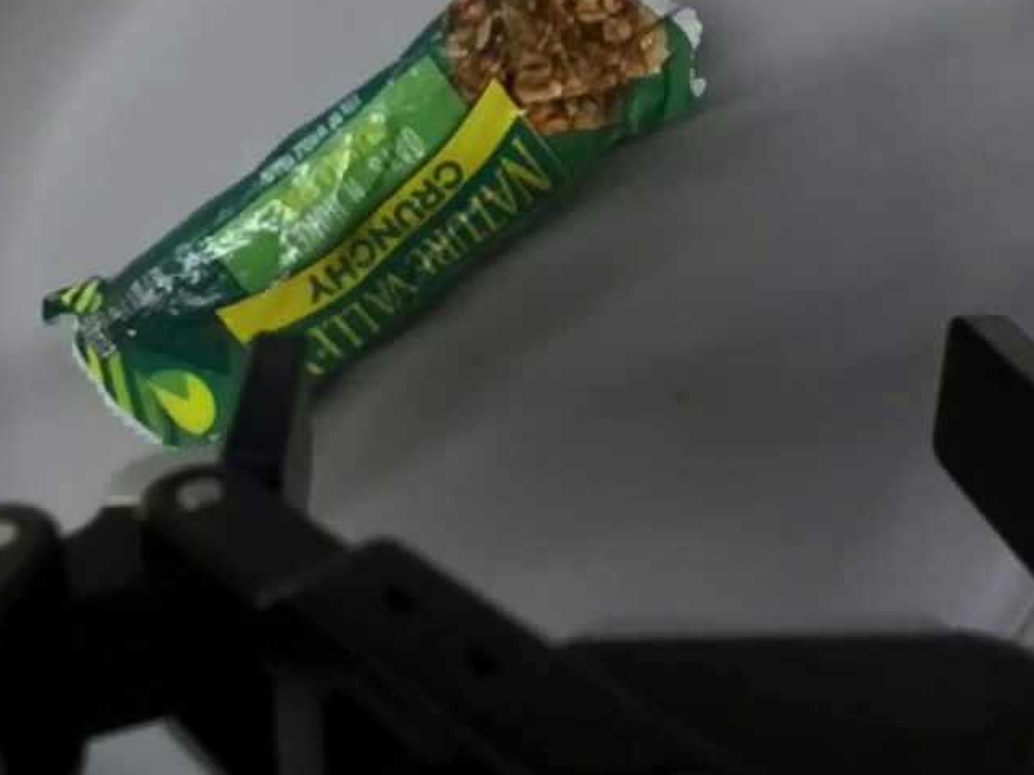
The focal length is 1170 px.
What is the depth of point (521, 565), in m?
0.257
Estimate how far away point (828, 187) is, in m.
0.246
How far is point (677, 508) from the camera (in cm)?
25.8
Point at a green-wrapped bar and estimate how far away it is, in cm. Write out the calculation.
Pixel: (377, 203)
Edge pixels: (326, 109), (454, 278)
Size in the image = sqrt((454 - 326)^2 + (278 - 109)^2) = 212 px
Real size: about 3.9 cm
Depth = focal length * real size / size in the image = 1170 * 3.9 / 212 = 21.5 cm
